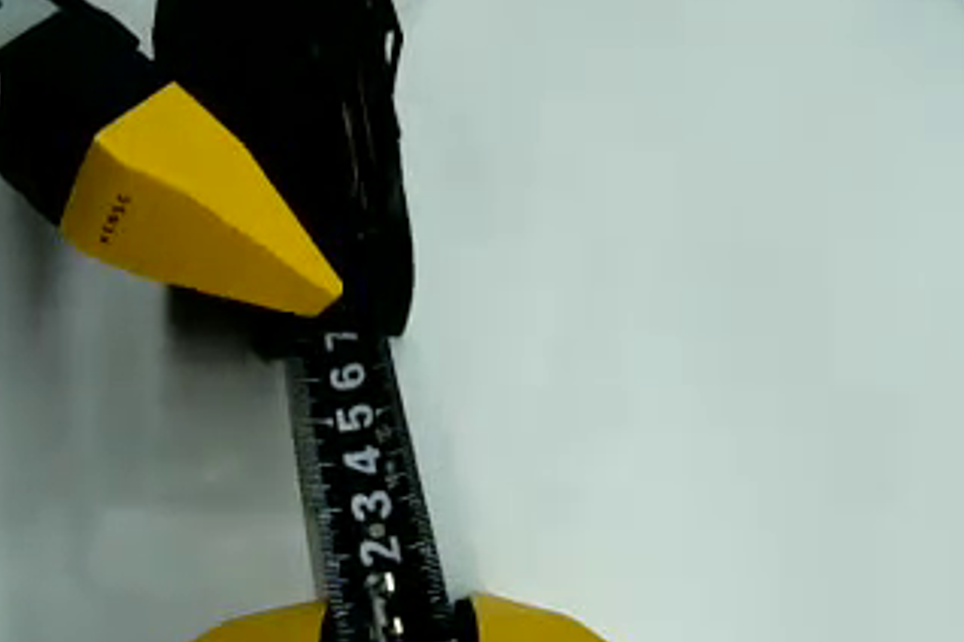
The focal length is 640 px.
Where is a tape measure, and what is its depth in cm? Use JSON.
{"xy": [386, 601], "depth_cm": 10.7}
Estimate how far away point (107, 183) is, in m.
0.101
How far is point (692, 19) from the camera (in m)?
0.214
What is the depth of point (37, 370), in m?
0.167
